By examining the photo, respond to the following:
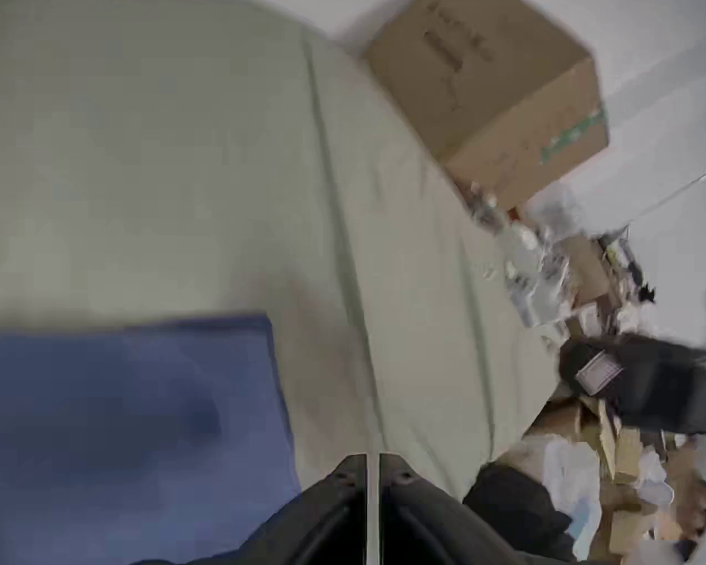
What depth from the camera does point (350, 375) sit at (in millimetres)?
261

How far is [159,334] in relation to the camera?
0.175 meters

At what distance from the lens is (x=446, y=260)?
0.499 meters

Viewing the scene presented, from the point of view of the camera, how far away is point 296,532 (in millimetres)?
54

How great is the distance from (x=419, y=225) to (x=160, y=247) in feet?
1.258

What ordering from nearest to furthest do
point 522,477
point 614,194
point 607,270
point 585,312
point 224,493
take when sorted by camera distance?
point 224,493
point 522,477
point 585,312
point 607,270
point 614,194

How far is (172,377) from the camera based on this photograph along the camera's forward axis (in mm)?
165

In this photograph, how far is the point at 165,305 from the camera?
0.192 meters

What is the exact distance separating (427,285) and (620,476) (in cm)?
133.5

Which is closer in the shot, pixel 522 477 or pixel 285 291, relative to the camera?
pixel 285 291

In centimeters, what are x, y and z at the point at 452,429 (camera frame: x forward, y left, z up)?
(30.8, -10.9, -15.9)

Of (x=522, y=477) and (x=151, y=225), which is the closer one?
(x=151, y=225)

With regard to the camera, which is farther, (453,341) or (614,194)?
(614,194)

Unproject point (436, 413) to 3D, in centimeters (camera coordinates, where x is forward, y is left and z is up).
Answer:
(30.5, -8.8, -13.6)

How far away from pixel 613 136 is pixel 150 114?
256.6 cm

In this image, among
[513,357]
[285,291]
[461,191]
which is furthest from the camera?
[461,191]

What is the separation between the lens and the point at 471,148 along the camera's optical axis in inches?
28.89

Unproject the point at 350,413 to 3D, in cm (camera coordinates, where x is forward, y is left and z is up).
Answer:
(24.0, 0.3, -10.5)

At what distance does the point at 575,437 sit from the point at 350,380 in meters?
1.104

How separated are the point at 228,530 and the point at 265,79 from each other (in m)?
0.552

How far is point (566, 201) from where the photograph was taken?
1.170 meters

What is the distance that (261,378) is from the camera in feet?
0.668

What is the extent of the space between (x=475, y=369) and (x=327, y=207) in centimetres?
28.3
